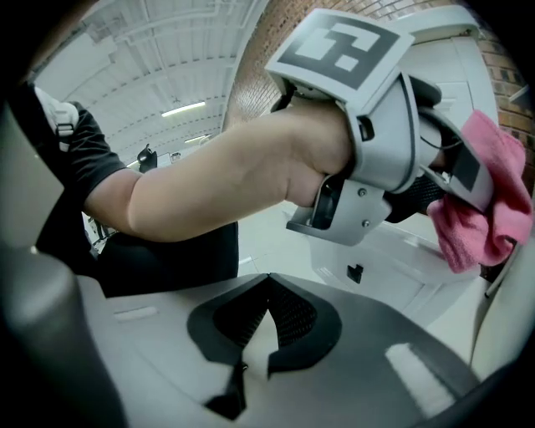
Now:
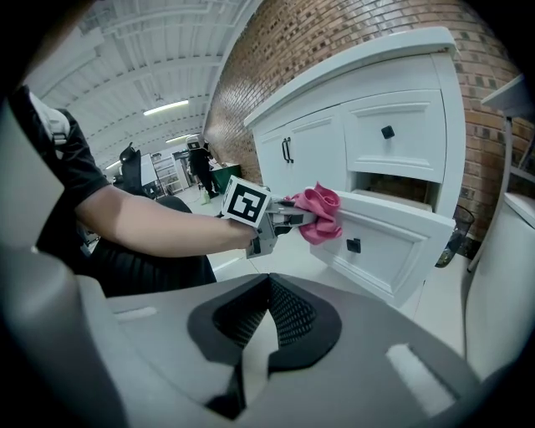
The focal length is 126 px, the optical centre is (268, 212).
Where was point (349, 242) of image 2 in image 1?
[349, 268]
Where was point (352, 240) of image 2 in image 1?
[354, 267]
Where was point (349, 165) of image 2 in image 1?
hidden
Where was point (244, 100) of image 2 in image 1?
[258, 101]
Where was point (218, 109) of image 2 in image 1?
[234, 110]
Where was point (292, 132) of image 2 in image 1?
hidden
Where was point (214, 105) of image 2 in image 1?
[230, 106]
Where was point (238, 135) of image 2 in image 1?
hidden
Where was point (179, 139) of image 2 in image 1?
[198, 139]
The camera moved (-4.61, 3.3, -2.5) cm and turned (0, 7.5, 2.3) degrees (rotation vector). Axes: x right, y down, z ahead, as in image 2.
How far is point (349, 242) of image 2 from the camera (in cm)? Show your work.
Match in image 1: (349, 268)
Lens distortion: too large to triangulate
Depth by eye ~ 23.4 cm
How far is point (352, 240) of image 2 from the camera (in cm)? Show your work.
Match in image 1: (354, 267)
Lens distortion: too large to triangulate
Depth by eye ~ 22.8 cm
